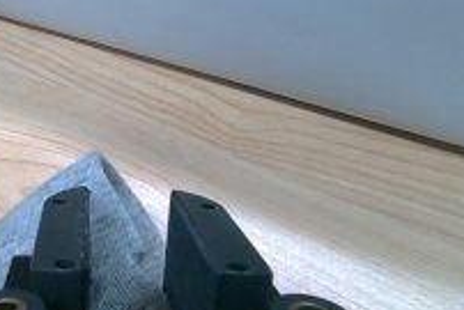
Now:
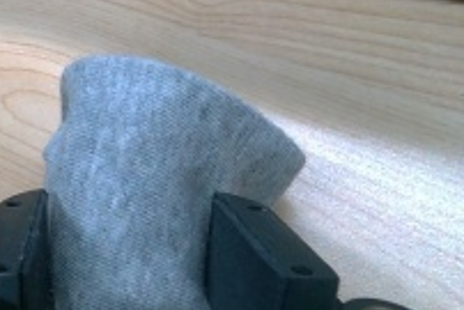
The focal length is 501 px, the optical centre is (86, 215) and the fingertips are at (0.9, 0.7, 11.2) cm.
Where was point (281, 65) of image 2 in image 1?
[320, 197]
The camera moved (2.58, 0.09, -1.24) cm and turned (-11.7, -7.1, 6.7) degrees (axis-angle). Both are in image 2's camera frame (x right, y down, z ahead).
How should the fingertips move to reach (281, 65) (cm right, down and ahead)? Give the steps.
Match in image 1: (320, 197)
Lens distortion: small
Without the rotation = (320, 197) rotated by (11.7, 7.1, -6.7) degrees = (401, 53)
Shift in x = 401 - 281 = 120 px
Pixels from centre = 401 - 86 = 315 px
Depth = (focal length · move right - pixels from centre · move ahead) / shift = (501 · 2.58 - 315 · (-1.24)) / 120 = (1292.58 - (-390.6)) / 120 = 1683.18 / 120 = 14.0 cm
Right of the camera = (x - centre x) · depth / focal length = (281 - 86) · 14.0 / 501 = 5.4 cm
Down from the camera = (y - centre y) · depth / focal length = (65 - 215) · 14.0 / 501 = -4.2 cm
From the fingertips = (right, down, depth) - fingertips = (5.4, -4.2, 14.0) - (0.9, 0.7, 11.2) = (4.5, -4.9, 2.8) cm
Would closing now pinch that exact spot? no
